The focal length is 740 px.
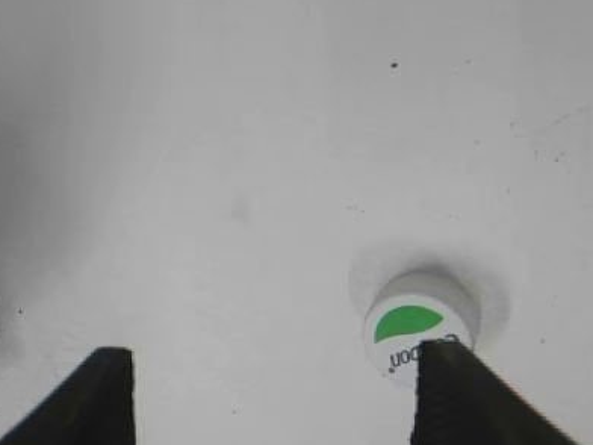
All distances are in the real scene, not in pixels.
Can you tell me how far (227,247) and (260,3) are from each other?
0.07 metres

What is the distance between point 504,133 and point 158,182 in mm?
105

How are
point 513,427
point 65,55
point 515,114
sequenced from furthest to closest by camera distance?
point 65,55 → point 515,114 → point 513,427

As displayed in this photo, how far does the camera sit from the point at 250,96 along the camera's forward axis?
20.9 centimetres

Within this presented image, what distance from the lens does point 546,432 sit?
0.295ft

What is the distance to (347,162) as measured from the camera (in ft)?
0.68

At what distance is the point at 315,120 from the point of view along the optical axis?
205 mm

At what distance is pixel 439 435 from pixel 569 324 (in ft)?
0.36

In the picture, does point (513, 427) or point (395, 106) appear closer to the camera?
point (513, 427)

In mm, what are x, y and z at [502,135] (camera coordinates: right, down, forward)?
(52, -22, 189)

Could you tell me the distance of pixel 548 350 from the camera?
8.05 inches

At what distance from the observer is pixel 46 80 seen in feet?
0.77

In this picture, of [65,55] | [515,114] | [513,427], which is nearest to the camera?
[513,427]

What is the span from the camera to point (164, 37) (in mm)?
213

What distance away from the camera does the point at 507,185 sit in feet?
0.63

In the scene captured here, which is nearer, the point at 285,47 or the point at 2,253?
the point at 285,47

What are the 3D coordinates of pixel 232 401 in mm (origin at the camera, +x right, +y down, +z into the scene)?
(-22, 61, 252)

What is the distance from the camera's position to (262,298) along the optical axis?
23.2cm

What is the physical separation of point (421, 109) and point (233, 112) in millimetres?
54

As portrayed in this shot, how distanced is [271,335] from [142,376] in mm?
59

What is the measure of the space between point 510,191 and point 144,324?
13.2cm

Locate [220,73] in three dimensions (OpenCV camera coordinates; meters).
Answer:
(-0.022, -0.042, 0.210)
